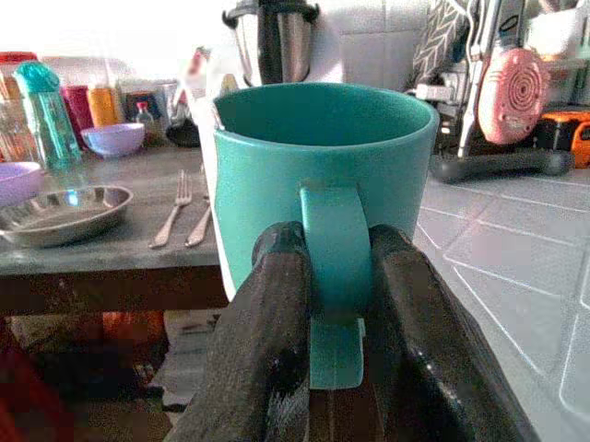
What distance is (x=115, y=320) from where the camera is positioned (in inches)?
41.47

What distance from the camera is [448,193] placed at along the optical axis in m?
0.528

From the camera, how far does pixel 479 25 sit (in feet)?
2.082

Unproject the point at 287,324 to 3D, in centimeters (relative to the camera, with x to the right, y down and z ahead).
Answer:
(-0.1, 1.7, 6.0)

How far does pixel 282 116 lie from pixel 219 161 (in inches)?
2.50

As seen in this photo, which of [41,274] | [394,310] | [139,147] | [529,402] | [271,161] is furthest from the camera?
[139,147]

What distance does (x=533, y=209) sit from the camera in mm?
454

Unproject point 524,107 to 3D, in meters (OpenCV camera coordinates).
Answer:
(0.375, -0.181, 0.616)

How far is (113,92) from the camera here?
3.120ft

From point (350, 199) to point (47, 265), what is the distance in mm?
436

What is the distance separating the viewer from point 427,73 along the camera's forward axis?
814 millimetres

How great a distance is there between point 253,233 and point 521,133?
2.157ft

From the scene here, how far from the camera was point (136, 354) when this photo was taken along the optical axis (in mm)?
1089

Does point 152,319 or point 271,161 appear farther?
point 152,319

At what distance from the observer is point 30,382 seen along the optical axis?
2.870 ft

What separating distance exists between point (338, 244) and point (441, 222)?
1.281 feet

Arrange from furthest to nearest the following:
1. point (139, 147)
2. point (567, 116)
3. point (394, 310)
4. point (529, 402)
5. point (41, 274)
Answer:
1. point (139, 147)
2. point (567, 116)
3. point (41, 274)
4. point (529, 402)
5. point (394, 310)

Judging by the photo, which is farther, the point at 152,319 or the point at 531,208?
the point at 152,319

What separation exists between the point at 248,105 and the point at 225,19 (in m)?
0.726

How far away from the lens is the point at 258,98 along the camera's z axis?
6.15 inches

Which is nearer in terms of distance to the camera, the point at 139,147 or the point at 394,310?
the point at 394,310

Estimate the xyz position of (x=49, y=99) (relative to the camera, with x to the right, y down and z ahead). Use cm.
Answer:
(-50.2, -24.1, 76.6)

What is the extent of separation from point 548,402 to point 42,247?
48.8cm
